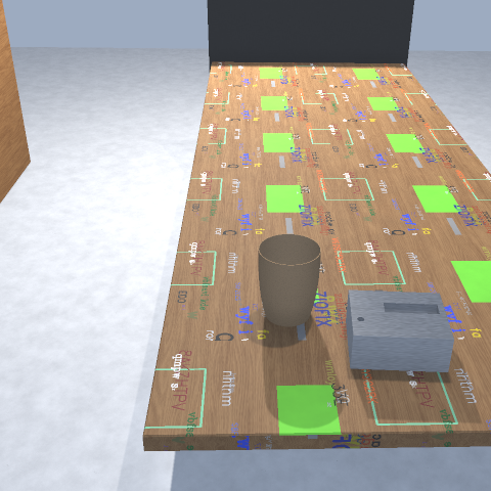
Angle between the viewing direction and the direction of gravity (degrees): 60
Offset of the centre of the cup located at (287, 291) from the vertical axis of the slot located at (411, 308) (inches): 7.9
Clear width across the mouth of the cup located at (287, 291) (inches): 3.8
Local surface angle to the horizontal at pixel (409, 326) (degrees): 0
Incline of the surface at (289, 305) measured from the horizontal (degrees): 83
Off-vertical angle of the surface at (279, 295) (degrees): 4
